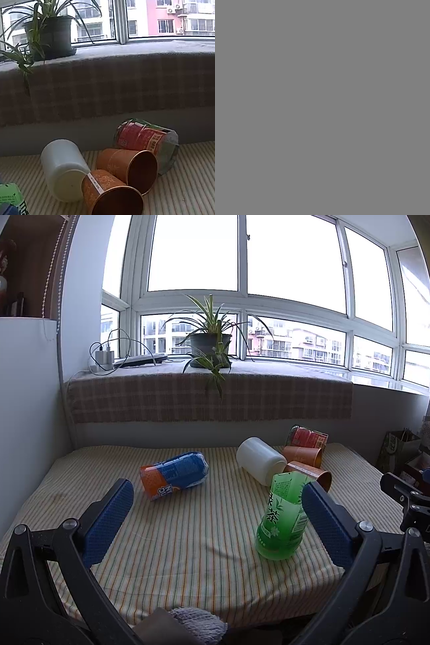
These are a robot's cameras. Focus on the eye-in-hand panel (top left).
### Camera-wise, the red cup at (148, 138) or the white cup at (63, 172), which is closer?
white cup

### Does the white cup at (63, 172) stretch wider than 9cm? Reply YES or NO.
NO

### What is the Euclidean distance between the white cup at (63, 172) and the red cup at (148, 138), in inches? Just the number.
5.9

